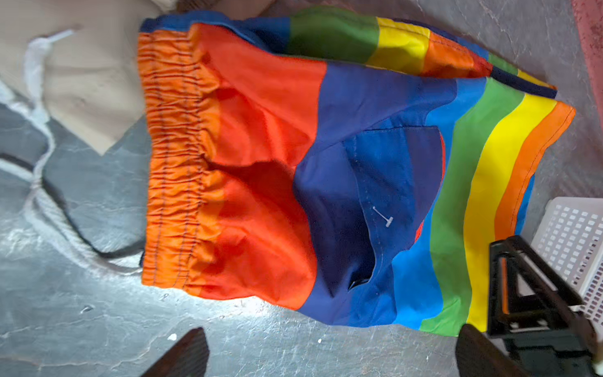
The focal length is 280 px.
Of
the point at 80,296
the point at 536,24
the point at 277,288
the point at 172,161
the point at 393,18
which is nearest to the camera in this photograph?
the point at 172,161

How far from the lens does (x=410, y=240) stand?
224 millimetres

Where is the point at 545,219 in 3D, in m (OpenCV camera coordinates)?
(0.449, 0.054, 0.464)

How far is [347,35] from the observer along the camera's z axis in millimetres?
181

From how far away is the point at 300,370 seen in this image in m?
0.316

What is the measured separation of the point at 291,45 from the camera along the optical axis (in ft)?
0.564

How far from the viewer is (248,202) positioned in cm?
17.2

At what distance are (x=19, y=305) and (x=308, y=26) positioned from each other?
24.4cm

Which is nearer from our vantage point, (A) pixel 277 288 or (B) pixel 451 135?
(A) pixel 277 288

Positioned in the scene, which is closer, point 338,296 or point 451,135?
point 338,296

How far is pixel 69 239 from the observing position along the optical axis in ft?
0.644

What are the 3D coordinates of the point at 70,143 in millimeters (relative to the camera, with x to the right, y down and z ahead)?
(-138, -26, 184)

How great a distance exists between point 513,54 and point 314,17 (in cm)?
31.5

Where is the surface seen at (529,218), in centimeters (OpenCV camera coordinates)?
(40.5, 5.0, 45.1)

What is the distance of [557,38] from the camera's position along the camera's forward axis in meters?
0.355

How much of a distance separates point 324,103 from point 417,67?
0.112m

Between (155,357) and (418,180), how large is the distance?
0.259 metres

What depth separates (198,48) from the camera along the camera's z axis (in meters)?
0.143

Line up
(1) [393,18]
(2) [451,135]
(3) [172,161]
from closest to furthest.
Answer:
(3) [172,161] → (1) [393,18] → (2) [451,135]

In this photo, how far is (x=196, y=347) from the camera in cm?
9.3

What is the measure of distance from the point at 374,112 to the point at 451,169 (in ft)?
0.630

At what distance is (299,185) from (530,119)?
0.323 m

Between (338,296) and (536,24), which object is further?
(536,24)
